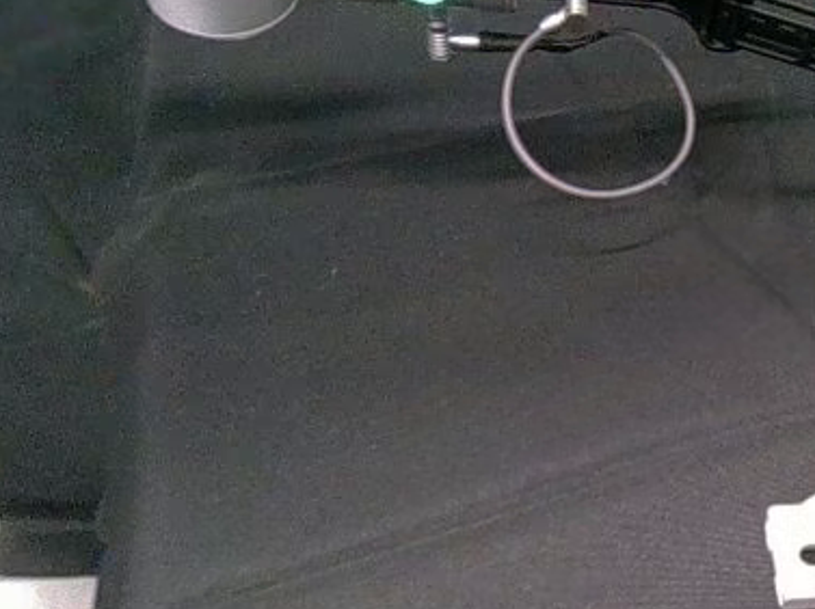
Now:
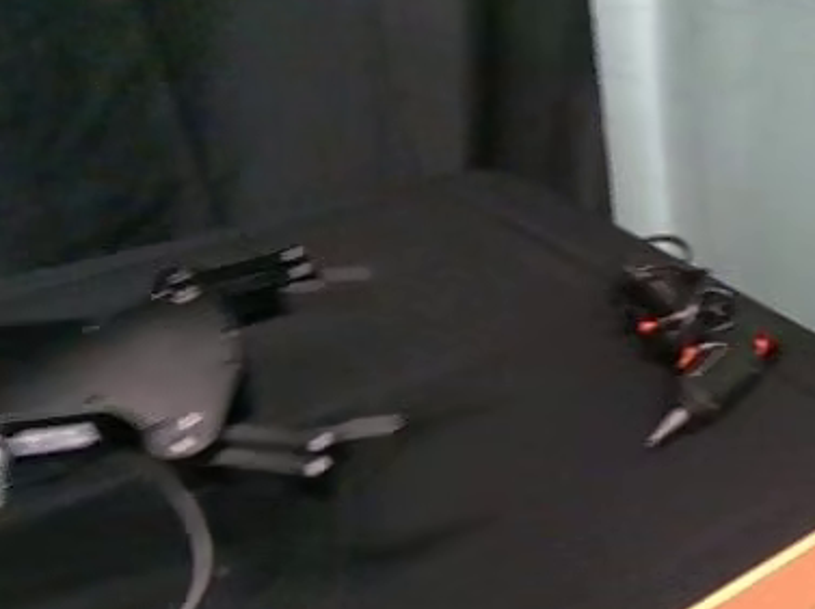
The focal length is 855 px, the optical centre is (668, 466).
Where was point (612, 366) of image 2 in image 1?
out of view
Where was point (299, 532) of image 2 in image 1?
[720, 168]
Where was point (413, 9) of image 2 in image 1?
out of view
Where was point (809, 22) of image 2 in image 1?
out of view
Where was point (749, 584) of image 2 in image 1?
out of view
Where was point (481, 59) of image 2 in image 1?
out of view
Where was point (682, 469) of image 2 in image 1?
out of view
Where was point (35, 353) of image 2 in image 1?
out of view
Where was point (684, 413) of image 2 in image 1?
out of view
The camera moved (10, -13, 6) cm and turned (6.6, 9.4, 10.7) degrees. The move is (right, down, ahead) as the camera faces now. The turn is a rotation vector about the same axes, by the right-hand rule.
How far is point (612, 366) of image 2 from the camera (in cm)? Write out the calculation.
Match in image 1: out of view, so can't triangulate
Depth by eye ≈ 50.7 cm
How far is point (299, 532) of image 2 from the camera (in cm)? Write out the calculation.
Match in image 1: (720, 168)
Lens distortion: small
Without the rotation = (720, 168) rotated by (-6.6, -9.4, -10.7) degrees = (535, 281)
Disparity in y = 281 − 532 = -251 px
Pixels from centre = 281 − 466 = -185 px
Depth = (focal length × move down − pixels from centre × move ahead) / disparity = (855 × (-13) − (-185) × 6) / (-251) = (-11115 − (-1110)) / (-251) = -10005 / (-251) = 39.9 cm
